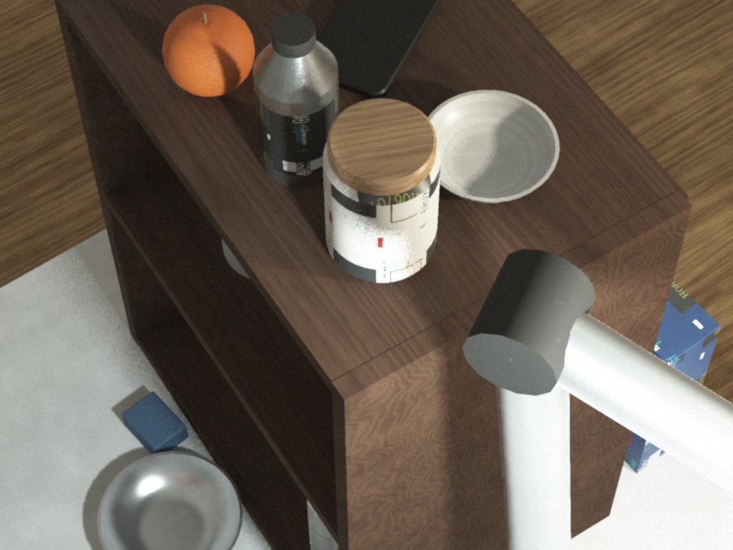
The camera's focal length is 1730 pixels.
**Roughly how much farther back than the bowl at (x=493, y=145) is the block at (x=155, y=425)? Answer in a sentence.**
The additional distance from the camera to the block at (x=155, y=425), beyond the bowl at (x=493, y=145), is 0.44 m.

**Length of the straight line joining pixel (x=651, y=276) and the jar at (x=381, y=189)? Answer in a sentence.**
Measured point to point, pixel (x=651, y=276) and the jar at (x=381, y=189) are 0.28 m apart.

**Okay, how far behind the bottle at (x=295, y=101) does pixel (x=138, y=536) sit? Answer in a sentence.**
Pixel (x=138, y=536) sits deeper in the scene than the bottle at (x=295, y=101), by 0.50 m.

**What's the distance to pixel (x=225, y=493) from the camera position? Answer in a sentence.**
By my estimate, pixel (x=225, y=493) is 1.70 m from the camera.

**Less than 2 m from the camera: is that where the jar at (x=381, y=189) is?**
Yes.

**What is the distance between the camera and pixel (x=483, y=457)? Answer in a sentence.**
The distance between the lens and pixel (x=483, y=457) is 1.40 m.

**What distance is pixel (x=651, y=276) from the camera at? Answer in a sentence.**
The z-distance from the camera to pixel (x=651, y=276) is 1.31 m.

